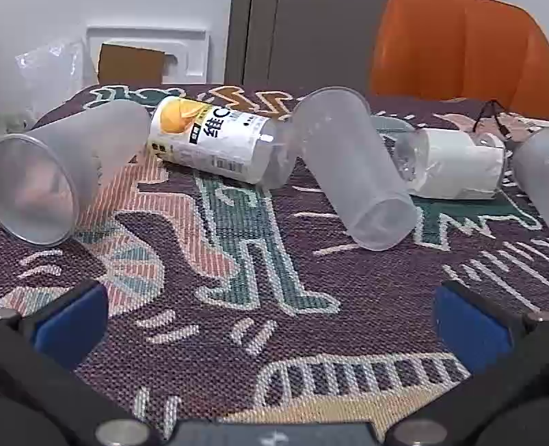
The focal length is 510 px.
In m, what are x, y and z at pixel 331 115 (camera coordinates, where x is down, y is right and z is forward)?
(-0.096, 0.051, 0.449)

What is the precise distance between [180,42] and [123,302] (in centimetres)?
159.2

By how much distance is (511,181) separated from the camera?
53.2cm

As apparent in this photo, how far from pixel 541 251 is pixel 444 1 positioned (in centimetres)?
71.5

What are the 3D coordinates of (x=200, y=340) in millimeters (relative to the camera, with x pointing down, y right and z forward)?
(73, -45, 305)

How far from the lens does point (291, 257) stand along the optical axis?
0.385 meters

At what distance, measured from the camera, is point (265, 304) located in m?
0.339

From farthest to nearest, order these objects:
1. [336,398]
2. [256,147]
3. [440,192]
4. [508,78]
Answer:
[508,78] → [440,192] → [256,147] → [336,398]

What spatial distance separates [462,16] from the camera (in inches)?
37.71

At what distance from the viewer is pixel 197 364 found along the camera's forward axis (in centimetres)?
29.0

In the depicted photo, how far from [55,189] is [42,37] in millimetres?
1635

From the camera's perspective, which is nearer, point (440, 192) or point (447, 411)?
point (447, 411)

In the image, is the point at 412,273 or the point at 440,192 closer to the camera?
the point at 412,273

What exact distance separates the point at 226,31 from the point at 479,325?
181.1 centimetres

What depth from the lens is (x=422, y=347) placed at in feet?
1.040

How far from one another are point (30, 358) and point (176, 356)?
21.9cm

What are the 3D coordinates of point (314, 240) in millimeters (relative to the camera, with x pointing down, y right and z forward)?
(14, 32, 406)

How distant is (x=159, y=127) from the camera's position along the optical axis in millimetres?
444

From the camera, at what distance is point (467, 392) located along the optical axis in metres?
0.072

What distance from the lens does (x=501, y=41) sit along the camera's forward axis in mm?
960

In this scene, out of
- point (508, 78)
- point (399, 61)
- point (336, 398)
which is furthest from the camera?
point (508, 78)

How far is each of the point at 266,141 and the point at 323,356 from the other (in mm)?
199
